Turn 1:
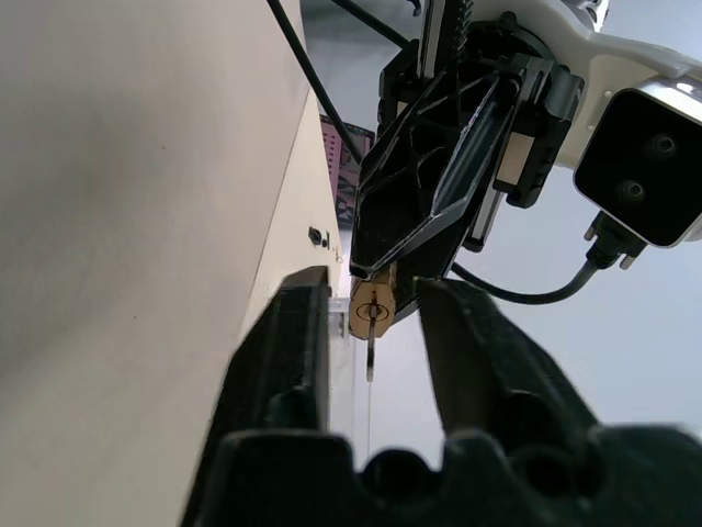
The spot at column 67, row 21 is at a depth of 15 centimetres.
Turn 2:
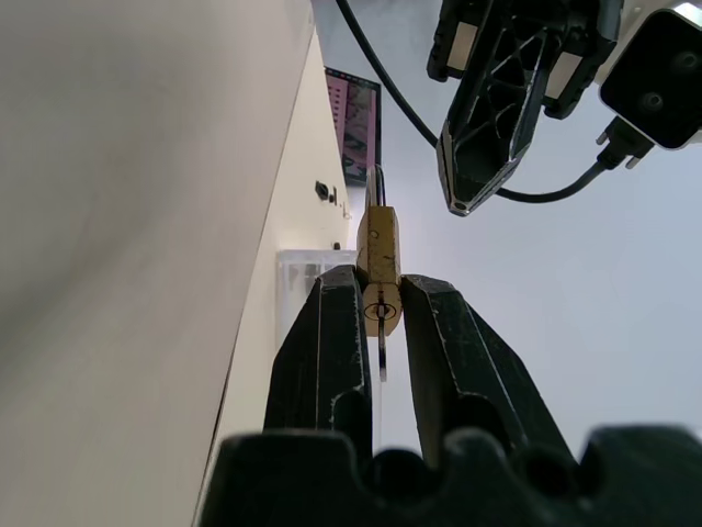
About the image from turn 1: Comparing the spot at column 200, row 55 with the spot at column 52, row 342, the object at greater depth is the spot at column 200, row 55.
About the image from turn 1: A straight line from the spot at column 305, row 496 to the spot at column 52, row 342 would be 15 centimetres long.
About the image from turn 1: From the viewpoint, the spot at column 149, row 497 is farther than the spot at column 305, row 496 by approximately 17 centimetres.
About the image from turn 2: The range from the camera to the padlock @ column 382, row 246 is 11 centimetres.
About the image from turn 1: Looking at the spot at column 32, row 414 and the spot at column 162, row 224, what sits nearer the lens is the spot at column 32, row 414.
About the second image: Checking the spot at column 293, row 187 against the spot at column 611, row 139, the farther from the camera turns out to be the spot at column 293, row 187.
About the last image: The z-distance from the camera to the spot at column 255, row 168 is 35 centimetres.
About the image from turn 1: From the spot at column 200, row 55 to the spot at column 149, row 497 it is 25 centimetres.
